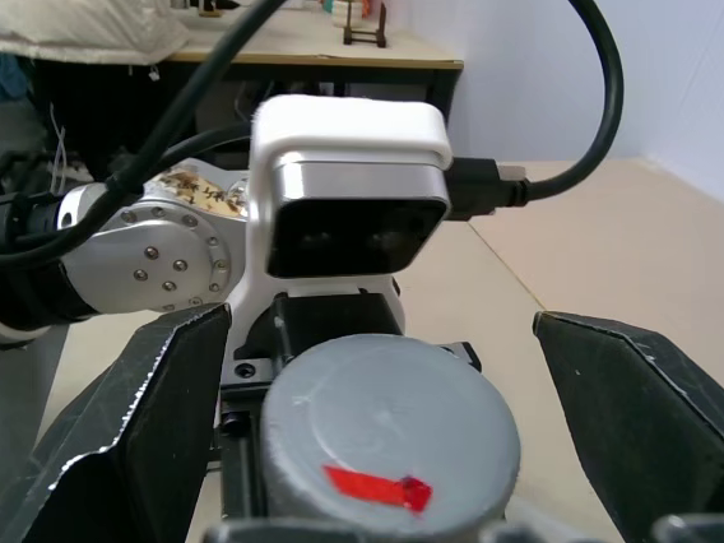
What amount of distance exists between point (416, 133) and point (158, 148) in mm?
65

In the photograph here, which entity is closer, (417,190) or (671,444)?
(671,444)

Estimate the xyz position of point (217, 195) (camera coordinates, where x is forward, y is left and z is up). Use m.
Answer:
(0.208, 0.060, 0.032)

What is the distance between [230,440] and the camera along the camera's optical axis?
12.7 cm

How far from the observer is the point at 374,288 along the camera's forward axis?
0.16 meters

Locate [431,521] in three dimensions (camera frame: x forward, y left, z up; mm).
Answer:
(79, -11, -39)

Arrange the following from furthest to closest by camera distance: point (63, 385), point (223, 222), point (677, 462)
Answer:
point (63, 385) → point (223, 222) → point (677, 462)

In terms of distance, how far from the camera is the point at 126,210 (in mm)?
192

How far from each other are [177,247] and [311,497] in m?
0.14

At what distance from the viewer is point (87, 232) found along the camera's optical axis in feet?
0.49

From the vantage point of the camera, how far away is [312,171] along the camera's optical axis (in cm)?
10.9

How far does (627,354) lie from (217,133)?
0.14 metres

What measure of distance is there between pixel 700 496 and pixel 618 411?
0.054ft

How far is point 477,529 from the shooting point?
0.264ft

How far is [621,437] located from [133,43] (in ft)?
4.00

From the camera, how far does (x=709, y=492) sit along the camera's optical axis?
6.2cm

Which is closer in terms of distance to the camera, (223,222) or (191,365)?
(191,365)

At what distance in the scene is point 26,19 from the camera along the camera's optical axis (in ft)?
3.15

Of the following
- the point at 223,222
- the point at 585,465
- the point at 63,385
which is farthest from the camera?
the point at 63,385

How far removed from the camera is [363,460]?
8.6cm

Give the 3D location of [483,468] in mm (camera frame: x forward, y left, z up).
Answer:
(88, -21, -34)

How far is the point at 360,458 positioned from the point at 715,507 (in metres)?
0.05
